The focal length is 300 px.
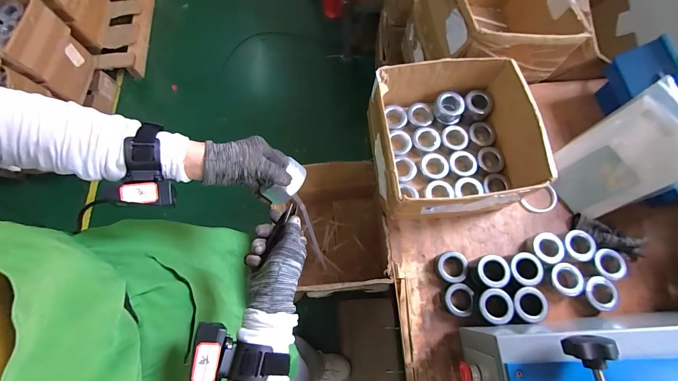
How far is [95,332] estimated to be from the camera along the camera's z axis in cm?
23.6

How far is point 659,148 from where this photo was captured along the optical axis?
0.626m

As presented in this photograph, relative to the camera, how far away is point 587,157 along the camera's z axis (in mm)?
696

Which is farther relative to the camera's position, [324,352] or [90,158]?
[324,352]

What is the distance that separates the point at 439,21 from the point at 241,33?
54.82 inches

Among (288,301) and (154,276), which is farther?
(154,276)

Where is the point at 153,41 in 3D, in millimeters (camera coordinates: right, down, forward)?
(-1068, -859, 1736)

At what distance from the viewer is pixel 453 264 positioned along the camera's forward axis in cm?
69.6

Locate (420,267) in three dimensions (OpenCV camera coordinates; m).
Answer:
(0.190, 0.179, 0.704)

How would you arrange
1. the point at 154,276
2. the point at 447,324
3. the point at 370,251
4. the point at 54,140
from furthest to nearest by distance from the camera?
the point at 370,251 > the point at 447,324 > the point at 154,276 > the point at 54,140

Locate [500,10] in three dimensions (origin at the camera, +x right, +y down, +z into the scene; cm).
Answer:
(52.1, -58.1, 97.4)

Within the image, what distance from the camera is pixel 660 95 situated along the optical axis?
23.81 inches

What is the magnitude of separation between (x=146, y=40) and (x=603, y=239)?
2.202 m

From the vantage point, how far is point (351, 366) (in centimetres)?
117.7

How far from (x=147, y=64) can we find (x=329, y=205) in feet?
4.836

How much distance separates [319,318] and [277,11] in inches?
79.13

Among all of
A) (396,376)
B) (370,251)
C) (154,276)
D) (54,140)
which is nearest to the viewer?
(54,140)

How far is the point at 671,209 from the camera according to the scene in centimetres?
73.9

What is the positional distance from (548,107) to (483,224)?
399mm

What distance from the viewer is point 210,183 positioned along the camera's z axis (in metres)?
0.400

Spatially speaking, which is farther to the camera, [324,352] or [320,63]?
[320,63]

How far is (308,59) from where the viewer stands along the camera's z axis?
1.736 metres

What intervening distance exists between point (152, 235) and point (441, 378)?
2.049ft
